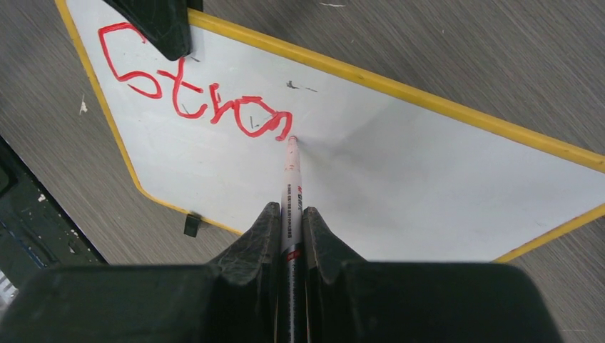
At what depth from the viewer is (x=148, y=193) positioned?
0.972 ft

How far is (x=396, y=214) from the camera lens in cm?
20.4

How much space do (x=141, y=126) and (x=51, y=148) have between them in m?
0.212

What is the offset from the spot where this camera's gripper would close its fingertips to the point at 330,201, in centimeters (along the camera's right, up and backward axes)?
(2.5, 0.0, -6.8)

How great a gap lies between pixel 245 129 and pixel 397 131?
9.0 cm

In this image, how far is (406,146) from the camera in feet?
0.528

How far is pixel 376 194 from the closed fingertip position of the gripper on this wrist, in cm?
7.1

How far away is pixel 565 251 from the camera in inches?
12.00

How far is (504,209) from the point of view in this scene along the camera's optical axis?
172 mm

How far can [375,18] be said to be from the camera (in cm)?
30.6

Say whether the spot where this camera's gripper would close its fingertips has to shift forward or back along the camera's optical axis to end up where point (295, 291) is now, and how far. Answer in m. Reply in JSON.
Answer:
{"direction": "back", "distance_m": 0.045}

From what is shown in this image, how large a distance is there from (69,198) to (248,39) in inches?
13.01

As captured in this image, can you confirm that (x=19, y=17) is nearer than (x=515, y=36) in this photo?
No

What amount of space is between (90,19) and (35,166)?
0.919 feet

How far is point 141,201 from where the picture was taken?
13.54 inches

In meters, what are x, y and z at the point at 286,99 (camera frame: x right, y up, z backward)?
(-0.006, 0.040, -0.163)

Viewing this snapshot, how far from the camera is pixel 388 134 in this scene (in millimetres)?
159

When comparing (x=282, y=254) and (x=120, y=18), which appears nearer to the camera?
(x=282, y=254)

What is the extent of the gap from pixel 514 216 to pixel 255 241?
156 mm

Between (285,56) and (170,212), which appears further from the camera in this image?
(170,212)

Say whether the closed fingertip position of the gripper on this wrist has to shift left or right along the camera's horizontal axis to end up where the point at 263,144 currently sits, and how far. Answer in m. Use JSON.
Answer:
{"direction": "left", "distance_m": 0.019}

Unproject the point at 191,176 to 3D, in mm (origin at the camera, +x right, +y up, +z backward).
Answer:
(-88, -1, -253)

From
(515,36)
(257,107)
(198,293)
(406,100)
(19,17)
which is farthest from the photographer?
(19,17)

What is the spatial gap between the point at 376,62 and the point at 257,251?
27.4 cm

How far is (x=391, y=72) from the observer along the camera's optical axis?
30.9 cm

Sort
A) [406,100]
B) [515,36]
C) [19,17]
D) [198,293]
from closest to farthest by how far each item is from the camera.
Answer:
1. [198,293]
2. [406,100]
3. [515,36]
4. [19,17]

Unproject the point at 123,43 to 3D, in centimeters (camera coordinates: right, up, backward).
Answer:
(-9.7, 7.3, -16.9)
